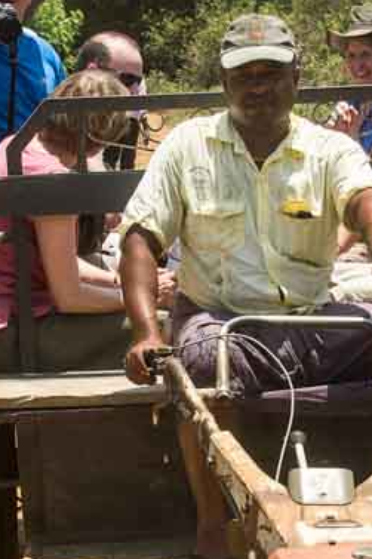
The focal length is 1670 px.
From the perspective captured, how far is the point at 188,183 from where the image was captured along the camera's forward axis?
4874 millimetres

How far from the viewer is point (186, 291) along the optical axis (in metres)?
4.97

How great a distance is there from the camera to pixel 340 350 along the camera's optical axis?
460cm

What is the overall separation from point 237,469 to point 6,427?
7.80 feet

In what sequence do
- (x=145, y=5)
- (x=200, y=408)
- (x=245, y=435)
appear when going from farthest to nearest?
(x=145, y=5) > (x=245, y=435) > (x=200, y=408)

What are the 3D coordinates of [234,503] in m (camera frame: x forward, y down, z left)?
(3.68, 0.50, -0.11)

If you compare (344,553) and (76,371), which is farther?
(76,371)

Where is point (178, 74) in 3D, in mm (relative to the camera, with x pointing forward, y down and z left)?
(25859, -3145, 109)

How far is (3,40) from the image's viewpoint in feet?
20.5

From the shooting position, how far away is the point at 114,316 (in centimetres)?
547

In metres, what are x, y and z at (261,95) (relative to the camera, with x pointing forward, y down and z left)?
(4.80, -0.53, -0.22)

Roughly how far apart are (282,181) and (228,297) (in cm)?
37

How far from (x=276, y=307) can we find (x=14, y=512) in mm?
1598

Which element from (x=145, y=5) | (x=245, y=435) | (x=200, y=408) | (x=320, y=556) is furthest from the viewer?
(x=145, y=5)

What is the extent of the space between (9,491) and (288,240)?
62.5 inches

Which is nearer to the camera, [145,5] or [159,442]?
[159,442]

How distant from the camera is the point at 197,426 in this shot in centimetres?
399

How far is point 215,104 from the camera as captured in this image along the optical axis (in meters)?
5.31

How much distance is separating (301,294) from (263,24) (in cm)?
78

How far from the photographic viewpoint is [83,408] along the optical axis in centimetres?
495

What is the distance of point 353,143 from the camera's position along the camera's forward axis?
194 inches

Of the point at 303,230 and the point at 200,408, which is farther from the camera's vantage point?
the point at 303,230

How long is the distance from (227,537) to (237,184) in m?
1.04
